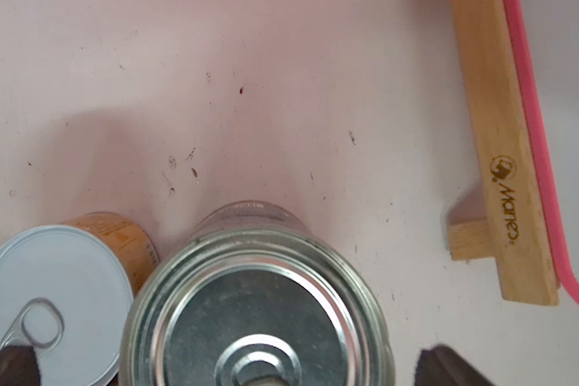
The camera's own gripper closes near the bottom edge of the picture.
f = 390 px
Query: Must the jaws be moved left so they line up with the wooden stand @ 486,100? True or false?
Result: False
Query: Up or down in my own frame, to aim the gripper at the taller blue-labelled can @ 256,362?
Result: Down
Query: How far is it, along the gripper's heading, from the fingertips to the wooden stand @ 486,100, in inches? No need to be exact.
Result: 4 in
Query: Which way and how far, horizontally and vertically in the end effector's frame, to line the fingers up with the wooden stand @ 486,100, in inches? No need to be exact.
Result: 4 in right; 1 in up
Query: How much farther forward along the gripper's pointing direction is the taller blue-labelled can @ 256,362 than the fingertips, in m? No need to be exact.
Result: 0.02 m
